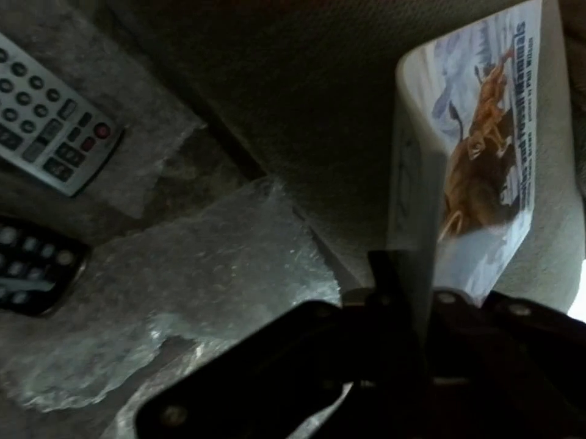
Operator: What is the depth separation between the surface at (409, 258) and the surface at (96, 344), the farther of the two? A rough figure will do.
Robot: 0.13 meters
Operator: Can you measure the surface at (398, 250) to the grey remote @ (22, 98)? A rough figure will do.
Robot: 0.19 meters
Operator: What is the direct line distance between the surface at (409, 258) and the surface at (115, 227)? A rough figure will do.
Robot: 0.19 meters
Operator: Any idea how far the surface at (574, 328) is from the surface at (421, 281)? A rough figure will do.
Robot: 0.04 meters
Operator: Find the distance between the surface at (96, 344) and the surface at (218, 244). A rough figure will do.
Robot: 0.09 meters
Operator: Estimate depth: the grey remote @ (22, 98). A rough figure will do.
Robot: 0.22 meters
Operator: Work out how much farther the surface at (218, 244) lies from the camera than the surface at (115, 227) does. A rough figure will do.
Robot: 0.04 meters
